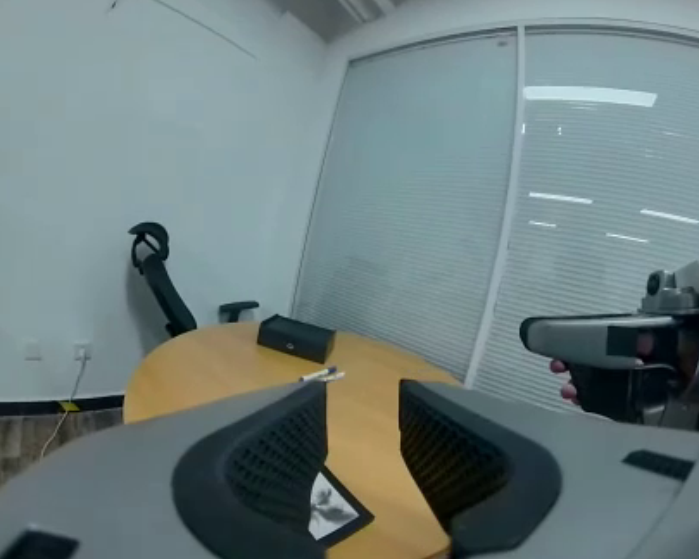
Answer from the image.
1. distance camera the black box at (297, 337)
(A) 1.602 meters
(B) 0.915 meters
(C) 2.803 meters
B
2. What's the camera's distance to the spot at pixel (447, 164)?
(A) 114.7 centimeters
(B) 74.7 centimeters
A
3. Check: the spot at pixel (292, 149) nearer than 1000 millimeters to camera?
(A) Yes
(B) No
B
